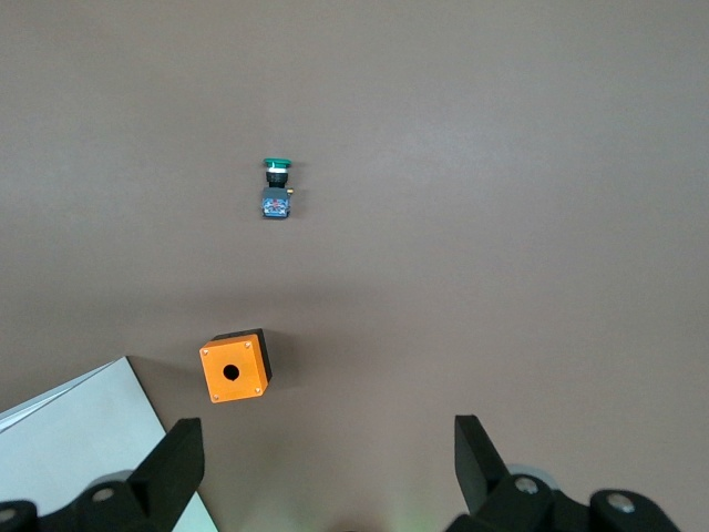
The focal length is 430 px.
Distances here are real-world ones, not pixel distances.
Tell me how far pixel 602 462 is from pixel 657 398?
127 mm

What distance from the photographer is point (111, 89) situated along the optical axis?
1.915 feet

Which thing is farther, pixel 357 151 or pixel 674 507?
pixel 674 507

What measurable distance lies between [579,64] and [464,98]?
0.519ft

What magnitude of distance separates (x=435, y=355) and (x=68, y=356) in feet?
1.803

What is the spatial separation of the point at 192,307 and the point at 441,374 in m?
0.378

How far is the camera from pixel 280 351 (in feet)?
2.073

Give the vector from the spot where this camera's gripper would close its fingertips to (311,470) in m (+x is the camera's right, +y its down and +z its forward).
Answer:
(-0.059, 0.253, 0.494)

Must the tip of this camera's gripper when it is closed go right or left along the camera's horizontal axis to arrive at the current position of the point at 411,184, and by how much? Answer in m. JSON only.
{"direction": "right", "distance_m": 0.086}

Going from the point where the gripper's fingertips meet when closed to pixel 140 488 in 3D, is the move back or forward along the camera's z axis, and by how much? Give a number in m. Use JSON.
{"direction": "back", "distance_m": 0.051}

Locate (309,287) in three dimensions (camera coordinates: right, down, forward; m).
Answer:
(-0.068, 0.028, 0.617)

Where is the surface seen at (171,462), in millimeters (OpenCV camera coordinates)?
(-54, 57, 123)

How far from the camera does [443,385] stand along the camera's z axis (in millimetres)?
634

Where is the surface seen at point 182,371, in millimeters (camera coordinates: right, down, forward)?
(-261, 156, 639)

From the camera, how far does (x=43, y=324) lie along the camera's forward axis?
63.2 centimetres

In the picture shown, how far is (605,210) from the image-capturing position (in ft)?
1.947

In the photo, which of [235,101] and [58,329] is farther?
[58,329]

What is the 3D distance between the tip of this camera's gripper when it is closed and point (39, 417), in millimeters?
438

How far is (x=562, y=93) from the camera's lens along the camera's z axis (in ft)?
1.879

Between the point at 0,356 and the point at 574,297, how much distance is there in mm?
853

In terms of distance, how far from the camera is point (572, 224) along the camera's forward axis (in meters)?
0.597

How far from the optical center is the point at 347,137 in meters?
0.587

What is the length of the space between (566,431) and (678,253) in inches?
11.97

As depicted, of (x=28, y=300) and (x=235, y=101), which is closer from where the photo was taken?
(x=235, y=101)

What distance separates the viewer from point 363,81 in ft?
1.888
